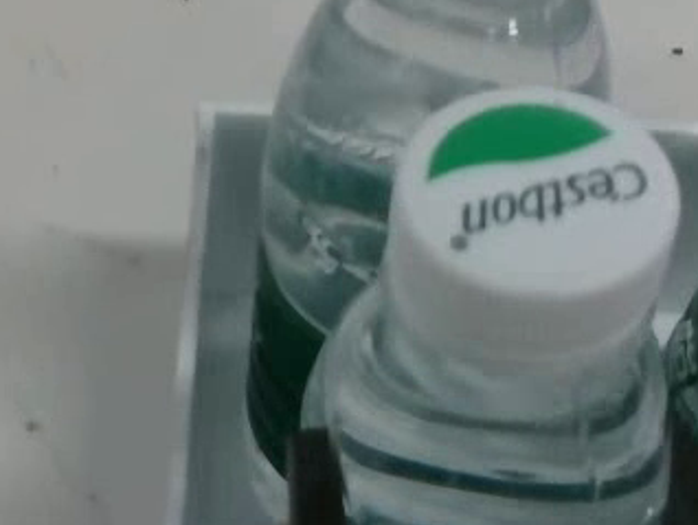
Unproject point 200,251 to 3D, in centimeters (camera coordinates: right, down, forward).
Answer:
(-2.9, -0.2, 25.7)

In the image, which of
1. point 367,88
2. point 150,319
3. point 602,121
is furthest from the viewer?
point 150,319

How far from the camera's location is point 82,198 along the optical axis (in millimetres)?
336

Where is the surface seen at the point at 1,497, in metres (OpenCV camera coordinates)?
(-0.077, 0.052, 0.288)

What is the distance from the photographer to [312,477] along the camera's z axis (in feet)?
0.536

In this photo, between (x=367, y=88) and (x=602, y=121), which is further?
(x=367, y=88)

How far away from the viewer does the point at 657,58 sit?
1.230ft

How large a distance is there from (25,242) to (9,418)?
4.9 cm

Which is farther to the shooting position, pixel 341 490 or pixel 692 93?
pixel 692 93

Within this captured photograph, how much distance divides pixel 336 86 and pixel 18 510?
0.145 m

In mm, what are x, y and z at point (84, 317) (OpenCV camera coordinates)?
(-64, 13, 316)

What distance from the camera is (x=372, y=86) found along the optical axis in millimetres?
184

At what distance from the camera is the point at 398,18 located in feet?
0.582

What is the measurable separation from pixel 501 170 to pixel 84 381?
0.183 m

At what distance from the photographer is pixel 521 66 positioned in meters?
0.177

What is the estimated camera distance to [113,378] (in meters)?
0.307

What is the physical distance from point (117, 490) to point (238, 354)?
0.139 ft

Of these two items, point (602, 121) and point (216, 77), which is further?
point (216, 77)

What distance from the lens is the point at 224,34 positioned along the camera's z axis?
370mm

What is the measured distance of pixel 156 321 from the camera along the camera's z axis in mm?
316

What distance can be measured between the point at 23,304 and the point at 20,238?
0.020 metres

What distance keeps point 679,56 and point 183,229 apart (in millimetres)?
147

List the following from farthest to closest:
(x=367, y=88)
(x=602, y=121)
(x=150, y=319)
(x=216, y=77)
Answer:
(x=216, y=77), (x=150, y=319), (x=367, y=88), (x=602, y=121)
